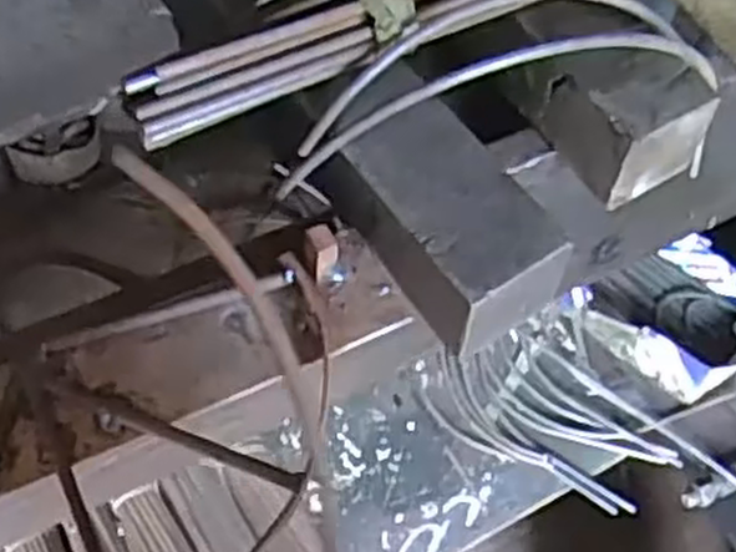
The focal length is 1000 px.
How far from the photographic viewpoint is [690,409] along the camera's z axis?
966 mm

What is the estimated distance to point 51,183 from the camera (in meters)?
1.495

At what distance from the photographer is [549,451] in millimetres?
943

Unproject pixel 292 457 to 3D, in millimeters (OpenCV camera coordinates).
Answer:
(-71, 170, 942)

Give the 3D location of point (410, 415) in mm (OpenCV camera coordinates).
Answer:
(41, 133, 961)

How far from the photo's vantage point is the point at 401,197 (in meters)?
0.374

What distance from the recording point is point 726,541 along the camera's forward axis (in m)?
1.189

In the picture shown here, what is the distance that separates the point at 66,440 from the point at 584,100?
9.50 inches

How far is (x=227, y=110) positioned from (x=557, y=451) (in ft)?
2.175

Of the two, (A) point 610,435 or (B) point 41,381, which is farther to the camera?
(A) point 610,435

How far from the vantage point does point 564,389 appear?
0.976m

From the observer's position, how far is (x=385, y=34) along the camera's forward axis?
0.389 meters

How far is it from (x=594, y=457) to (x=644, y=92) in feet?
2.018

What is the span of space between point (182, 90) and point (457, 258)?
0.120m

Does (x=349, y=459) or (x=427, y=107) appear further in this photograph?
(x=349, y=459)

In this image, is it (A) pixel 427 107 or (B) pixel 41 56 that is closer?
(A) pixel 427 107

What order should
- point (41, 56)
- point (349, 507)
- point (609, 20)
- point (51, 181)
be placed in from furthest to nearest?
point (51, 181) → point (349, 507) → point (41, 56) → point (609, 20)

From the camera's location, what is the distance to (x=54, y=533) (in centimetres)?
87.6

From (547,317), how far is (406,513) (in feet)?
0.806

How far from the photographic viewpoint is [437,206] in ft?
1.224

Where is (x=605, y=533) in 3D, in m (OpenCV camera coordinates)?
(0.319, 0.345, 1.346)

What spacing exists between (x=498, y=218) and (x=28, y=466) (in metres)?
0.191

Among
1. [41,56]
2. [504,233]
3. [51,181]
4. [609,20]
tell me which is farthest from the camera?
[51,181]
